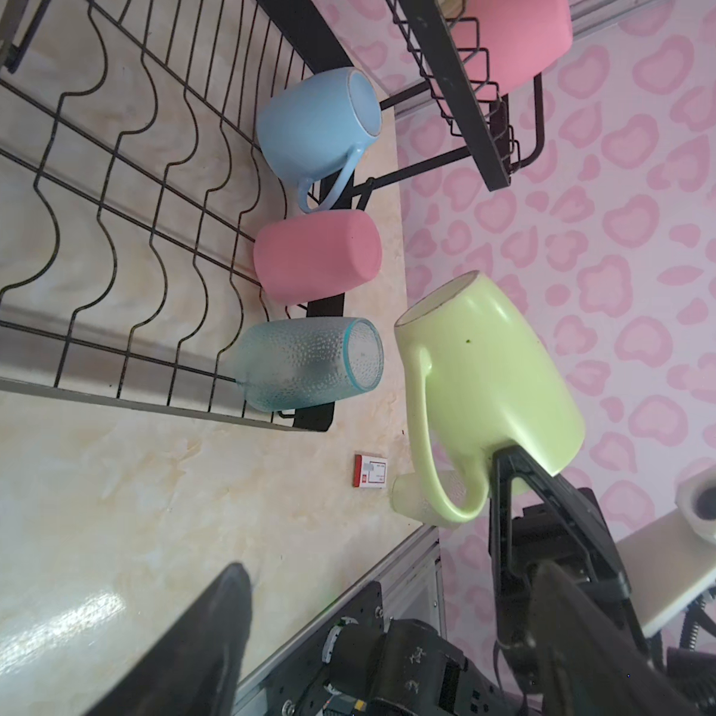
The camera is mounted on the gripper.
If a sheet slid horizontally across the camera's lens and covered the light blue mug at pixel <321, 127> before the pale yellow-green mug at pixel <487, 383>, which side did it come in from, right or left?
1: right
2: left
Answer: 2: left
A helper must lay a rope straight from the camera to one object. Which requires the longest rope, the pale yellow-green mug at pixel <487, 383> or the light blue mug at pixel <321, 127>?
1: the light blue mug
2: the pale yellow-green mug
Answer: 1: the light blue mug
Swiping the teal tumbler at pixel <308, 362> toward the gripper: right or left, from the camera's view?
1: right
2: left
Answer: 1: right
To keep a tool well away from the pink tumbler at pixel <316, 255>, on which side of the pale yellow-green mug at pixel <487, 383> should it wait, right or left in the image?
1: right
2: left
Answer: 1: right
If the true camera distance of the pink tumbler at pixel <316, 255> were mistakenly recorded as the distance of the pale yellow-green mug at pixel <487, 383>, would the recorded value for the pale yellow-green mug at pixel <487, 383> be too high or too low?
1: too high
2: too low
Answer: 1: too high
